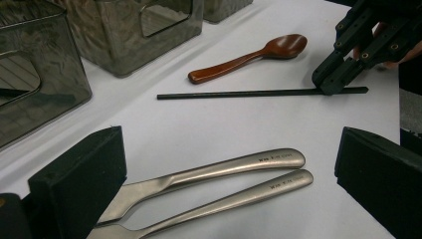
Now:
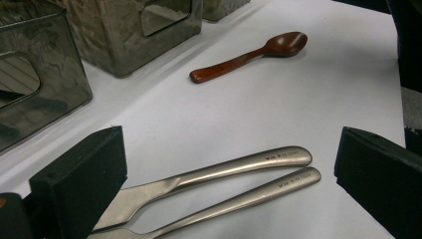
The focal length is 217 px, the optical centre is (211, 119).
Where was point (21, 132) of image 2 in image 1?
[21, 129]
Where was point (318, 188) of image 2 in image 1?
[311, 190]
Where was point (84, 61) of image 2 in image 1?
[84, 60]
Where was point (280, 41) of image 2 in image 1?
[279, 43]
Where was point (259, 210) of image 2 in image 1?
[250, 210]
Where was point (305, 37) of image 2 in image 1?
[304, 40]
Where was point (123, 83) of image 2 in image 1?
[123, 82]
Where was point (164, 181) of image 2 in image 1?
[158, 180]
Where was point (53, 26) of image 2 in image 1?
[54, 26]
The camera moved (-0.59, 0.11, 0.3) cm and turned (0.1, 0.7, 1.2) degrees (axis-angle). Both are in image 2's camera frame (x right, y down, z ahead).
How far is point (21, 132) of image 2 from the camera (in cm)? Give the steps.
Match in image 1: (21, 129)
Lens distortion: small
Without the rotation = (21, 129) rotated by (-0.1, -0.7, -1.2) degrees = (17, 134)
Parallax in x = 17 - 21 = -4 px, too small to triangulate
Depth by eye ~ 15.7 cm
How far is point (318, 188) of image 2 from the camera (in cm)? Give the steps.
Match in image 1: (311, 190)
Lens distortion: small
Without the rotation = (311, 190) rotated by (-0.1, -0.7, -1.2) degrees = (309, 188)
Parallax in x = 309 - 318 = -9 px, too small to triangulate
Depth by eye ~ 15.9 cm
